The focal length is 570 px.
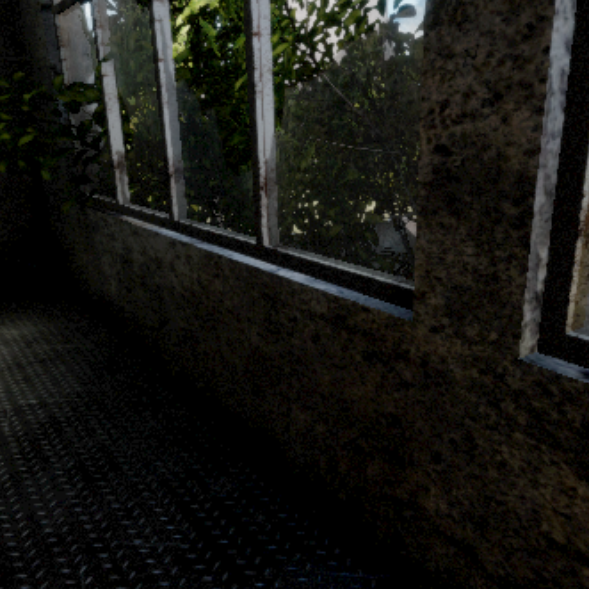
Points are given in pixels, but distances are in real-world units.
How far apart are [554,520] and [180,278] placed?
215 cm

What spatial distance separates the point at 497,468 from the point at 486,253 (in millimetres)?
541

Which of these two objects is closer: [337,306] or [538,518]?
[538,518]

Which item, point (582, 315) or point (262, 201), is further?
point (262, 201)

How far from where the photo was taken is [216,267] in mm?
2566

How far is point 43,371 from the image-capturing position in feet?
12.1

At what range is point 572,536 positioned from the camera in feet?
4.01

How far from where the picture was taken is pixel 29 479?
8.22 feet

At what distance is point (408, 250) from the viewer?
690cm

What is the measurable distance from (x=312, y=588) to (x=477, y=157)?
142 cm

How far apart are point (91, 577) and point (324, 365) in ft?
3.48

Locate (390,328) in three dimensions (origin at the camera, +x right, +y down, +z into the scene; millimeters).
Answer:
(282, 101, 1635)

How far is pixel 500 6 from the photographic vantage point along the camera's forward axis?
118 cm

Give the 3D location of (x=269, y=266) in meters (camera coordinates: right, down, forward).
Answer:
(-0.09, -0.11, 2.26)

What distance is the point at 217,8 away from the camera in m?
15.4

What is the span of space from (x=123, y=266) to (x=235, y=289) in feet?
5.10

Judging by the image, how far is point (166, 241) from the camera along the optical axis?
302cm

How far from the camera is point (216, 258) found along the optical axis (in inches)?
100

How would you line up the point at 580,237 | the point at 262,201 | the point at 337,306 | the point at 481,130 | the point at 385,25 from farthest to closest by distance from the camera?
the point at 385,25 → the point at 262,201 → the point at 337,306 → the point at 481,130 → the point at 580,237

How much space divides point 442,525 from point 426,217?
88 centimetres

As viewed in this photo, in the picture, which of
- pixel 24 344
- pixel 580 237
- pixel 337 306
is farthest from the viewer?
pixel 24 344

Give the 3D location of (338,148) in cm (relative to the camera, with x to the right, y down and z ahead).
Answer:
(48, -150, 599)
